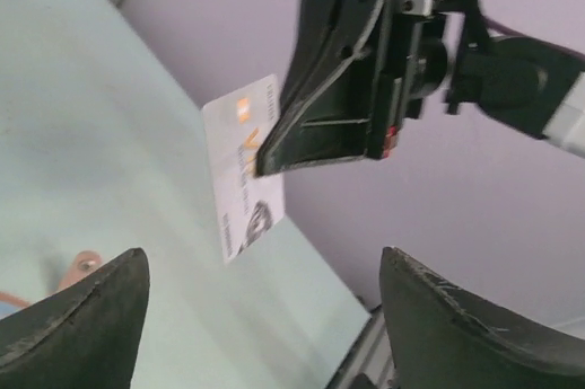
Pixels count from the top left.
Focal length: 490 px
Q1. What forward distance along the gripper's axis separates the fingertips from the white credit card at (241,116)?
Options: 97 millimeters | 32 millimeters | 46 millimeters | 67 millimeters
A1. 97 millimeters

Q2. In order to align with the white credit card, should the arm translate left or right?
Options: left | right
A2. left

